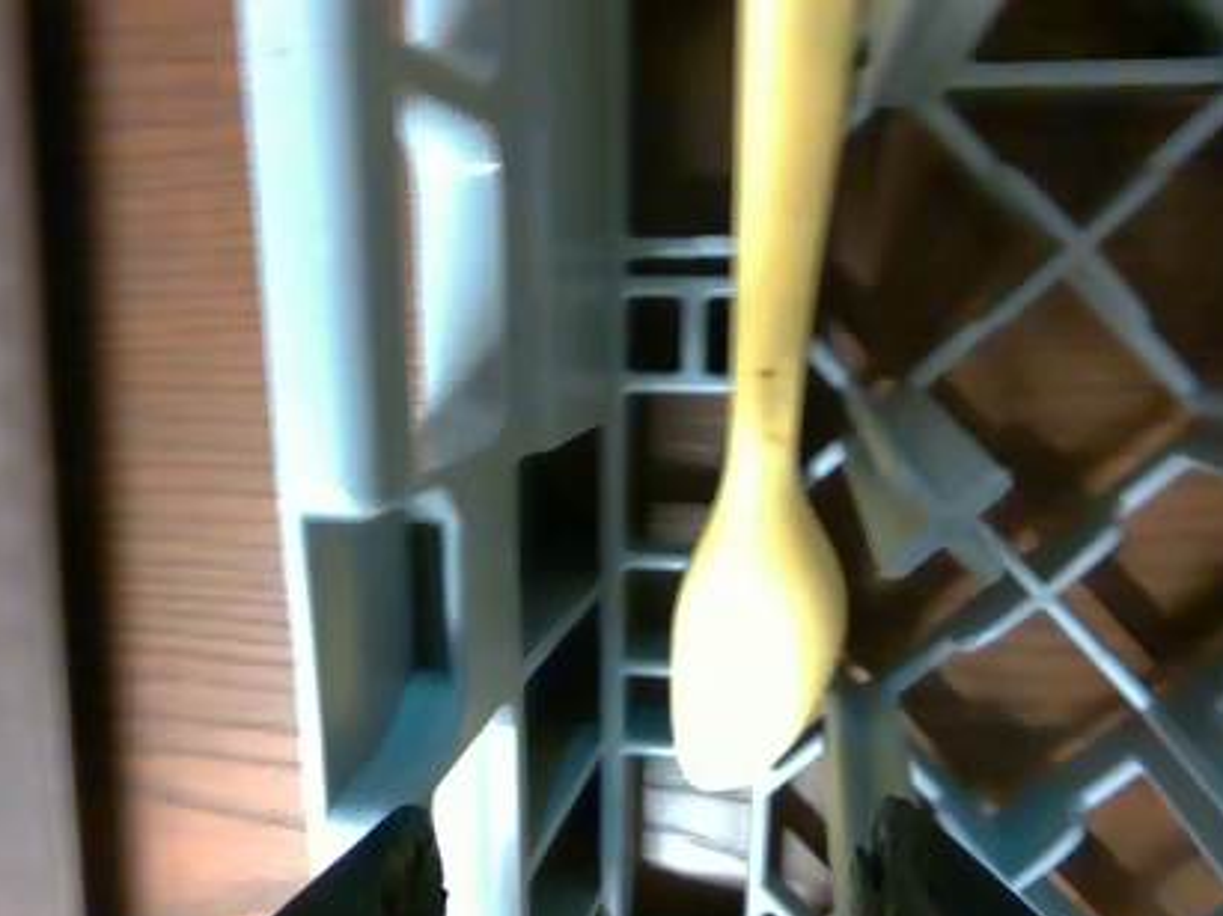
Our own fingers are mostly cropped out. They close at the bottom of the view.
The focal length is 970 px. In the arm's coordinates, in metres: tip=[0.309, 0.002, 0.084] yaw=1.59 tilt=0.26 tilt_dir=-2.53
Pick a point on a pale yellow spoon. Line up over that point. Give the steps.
Pale yellow spoon: pixel (757, 629)
Where the gripper would land: (695, 662)
Error right in the picture ≈ 0.010 m
Error up in the picture ≈ 0.006 m
Picture right, in the arm's axes = (cos(yaw), sin(yaw)) = (cos(1.59), sin(1.59)) = (-0.019, 1.000)
Picture up, in the arm's axes = (-sin(yaw), cos(yaw)) = (-1.000, -0.019)
Move = error right * picture right + error up * picture up = 0.010 * (-0.019, 1.000) + 0.006 * (-1.000, -0.019) = (-0.006, 0.010) m
Goal = tip + move = (0.309, 0.002) + (-0.006, 0.010) = (0.303, 0.012) m
Length of the move = sqrt((-0.006)^2 + 0.010^2) = 0.012 m
Already lined up (within 0.02 m)? 0.012 < 0.02, so yes
